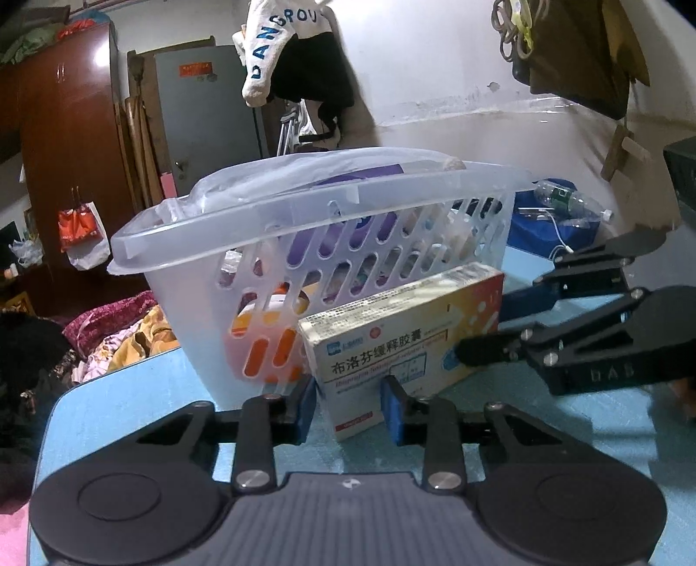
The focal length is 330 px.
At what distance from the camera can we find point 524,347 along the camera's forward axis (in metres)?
0.14

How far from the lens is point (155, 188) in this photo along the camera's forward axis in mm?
2044

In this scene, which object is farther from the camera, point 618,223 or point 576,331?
point 618,223

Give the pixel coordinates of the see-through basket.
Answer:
(305, 218)

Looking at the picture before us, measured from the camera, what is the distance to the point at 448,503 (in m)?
0.05

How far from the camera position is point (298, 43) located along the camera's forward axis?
944mm

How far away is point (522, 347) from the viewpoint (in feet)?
0.48

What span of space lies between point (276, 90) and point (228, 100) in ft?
4.95

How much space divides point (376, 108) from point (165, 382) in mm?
1238

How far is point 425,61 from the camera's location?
802 millimetres

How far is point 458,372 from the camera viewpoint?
195 millimetres

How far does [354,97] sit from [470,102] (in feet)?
1.98

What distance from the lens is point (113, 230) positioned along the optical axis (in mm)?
1732

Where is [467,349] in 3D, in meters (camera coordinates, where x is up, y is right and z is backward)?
(-0.023, 0.068, -0.176)

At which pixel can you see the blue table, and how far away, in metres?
(131, 401), 0.211 metres

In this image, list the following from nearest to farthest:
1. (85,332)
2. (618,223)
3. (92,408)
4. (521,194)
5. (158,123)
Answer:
(92,408) → (618,223) → (521,194) → (85,332) → (158,123)

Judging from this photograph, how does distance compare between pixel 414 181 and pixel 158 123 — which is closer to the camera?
pixel 414 181

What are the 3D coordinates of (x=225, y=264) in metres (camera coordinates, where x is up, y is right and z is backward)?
(0.020, -0.055, -0.138)

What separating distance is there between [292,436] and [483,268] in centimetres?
14.6

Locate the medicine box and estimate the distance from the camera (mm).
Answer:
[405, 335], 155 mm
